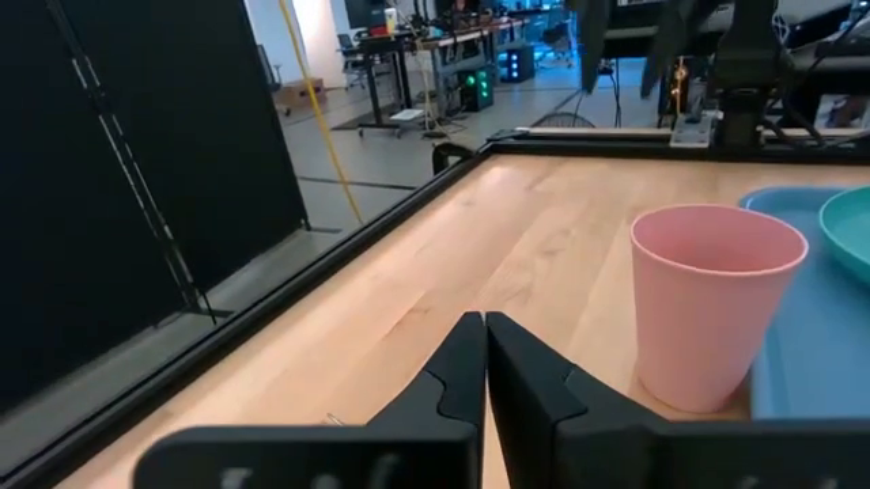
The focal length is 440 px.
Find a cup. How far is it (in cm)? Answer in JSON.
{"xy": [710, 299], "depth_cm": 21.4}
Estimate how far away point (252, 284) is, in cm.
199.1
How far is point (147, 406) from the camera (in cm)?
31.3
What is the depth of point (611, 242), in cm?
44.3
